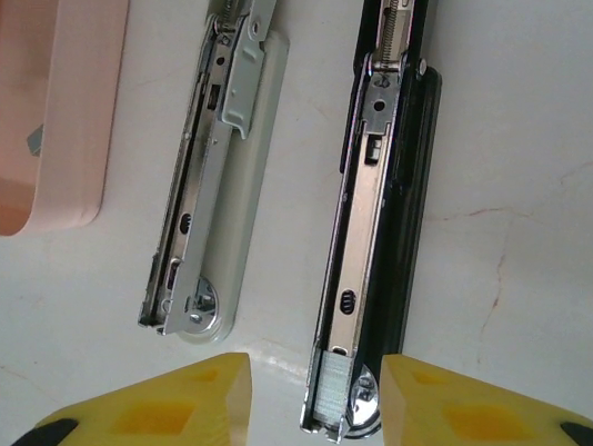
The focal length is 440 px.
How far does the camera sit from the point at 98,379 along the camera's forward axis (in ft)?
0.827

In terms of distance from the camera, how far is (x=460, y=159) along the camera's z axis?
0.546 ft

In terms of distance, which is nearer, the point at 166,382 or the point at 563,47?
the point at 166,382

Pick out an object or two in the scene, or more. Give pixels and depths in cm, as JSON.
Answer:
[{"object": "worktop", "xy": [534, 174], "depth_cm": 15.5}]

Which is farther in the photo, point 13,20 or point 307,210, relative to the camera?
point 13,20

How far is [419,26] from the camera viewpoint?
15.0 centimetres

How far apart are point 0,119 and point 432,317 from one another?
0.972 ft

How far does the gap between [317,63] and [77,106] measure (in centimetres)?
12.1

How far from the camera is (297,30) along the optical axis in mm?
198

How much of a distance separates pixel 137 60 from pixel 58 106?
2.10 inches

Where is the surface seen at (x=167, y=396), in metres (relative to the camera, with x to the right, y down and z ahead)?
(-0.021, 0.028, 0.072)

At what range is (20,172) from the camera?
28.1cm

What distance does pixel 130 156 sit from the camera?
0.796 ft

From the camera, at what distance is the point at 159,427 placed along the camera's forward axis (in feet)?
0.241

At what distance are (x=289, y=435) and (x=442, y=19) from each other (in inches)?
7.46

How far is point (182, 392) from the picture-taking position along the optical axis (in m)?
0.073

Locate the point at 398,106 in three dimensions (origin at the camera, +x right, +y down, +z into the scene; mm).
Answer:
(35, -40, 149)

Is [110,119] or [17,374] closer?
[110,119]
